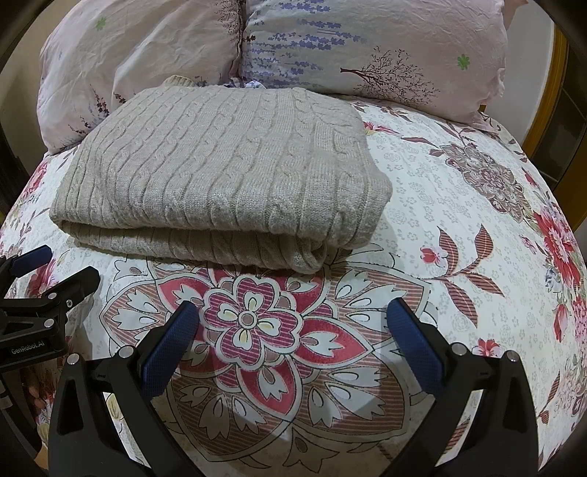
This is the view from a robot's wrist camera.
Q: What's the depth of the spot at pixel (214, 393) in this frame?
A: Depth: 3.2 in.
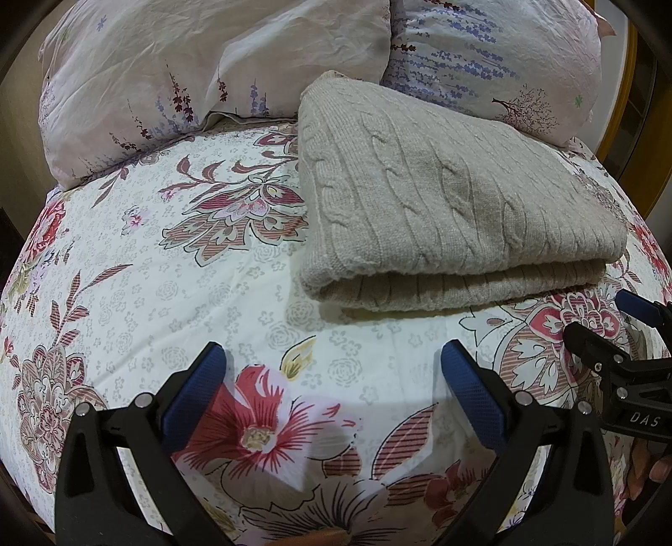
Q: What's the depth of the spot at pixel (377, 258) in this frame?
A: Depth: 3.5 in.
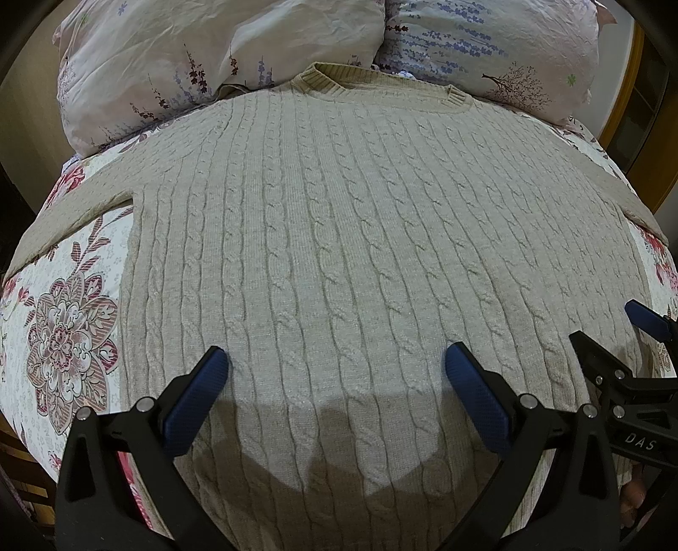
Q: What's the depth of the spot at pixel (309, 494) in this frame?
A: Depth: 3.1 in.
